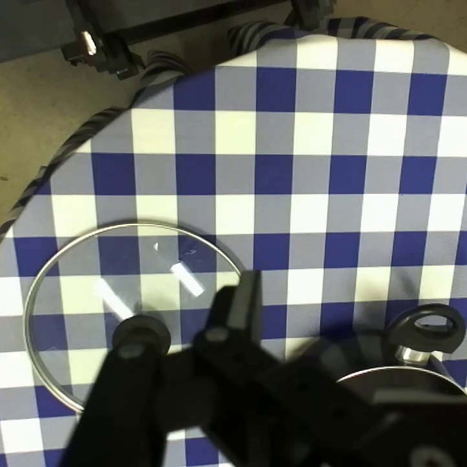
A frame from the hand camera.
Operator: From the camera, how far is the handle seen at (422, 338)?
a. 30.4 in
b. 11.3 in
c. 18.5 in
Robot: c.
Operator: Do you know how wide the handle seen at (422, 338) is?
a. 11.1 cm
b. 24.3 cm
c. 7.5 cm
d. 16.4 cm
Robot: c.
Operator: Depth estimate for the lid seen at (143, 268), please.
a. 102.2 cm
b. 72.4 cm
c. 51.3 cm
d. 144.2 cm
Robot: c.
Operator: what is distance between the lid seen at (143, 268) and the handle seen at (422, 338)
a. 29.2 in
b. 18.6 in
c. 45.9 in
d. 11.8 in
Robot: d.
